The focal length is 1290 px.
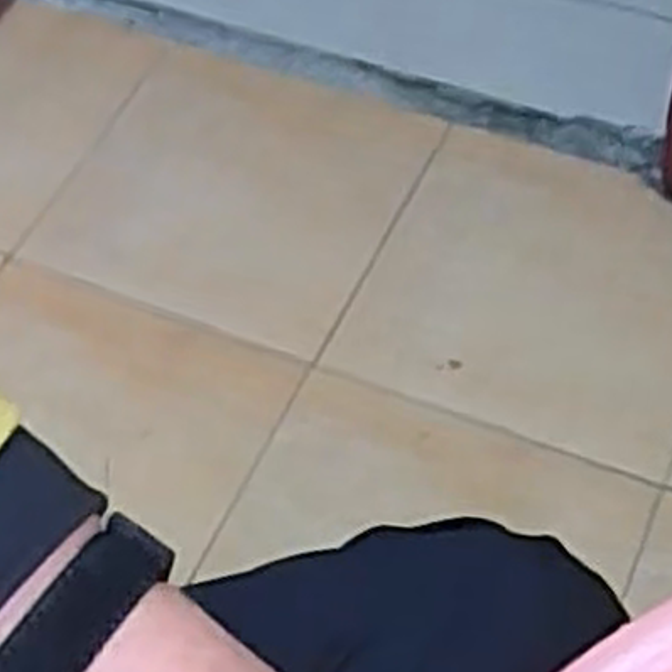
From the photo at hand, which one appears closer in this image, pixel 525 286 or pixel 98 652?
pixel 98 652

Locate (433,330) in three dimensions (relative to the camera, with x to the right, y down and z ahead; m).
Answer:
(0.081, -0.004, 1.084)

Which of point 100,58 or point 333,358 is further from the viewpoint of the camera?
point 100,58

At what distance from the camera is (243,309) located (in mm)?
1120

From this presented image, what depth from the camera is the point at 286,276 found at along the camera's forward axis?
1.137m

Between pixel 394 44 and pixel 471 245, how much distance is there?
570mm

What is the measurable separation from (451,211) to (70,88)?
40.3 cm

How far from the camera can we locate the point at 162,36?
1320 millimetres

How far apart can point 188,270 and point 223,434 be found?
0.610ft

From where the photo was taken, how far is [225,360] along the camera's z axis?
1.081 m

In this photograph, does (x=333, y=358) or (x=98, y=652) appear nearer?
(x=98, y=652)

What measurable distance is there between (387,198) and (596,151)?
0.197 meters

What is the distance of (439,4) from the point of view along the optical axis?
5.093 ft

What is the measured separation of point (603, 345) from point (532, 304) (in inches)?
2.79

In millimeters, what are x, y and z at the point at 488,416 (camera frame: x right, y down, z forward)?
(123, 65, 1037)

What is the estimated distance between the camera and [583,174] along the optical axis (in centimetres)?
118.7

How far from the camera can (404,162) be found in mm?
1205

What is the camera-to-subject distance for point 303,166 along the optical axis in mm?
1209

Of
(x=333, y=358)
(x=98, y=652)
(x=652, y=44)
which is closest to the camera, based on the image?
(x=98, y=652)

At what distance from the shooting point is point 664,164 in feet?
3.732

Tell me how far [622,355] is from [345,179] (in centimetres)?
30.8

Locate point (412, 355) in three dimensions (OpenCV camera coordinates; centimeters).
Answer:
(6.4, 1.7, 107.2)

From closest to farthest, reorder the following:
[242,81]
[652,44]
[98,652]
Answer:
[98,652], [242,81], [652,44]
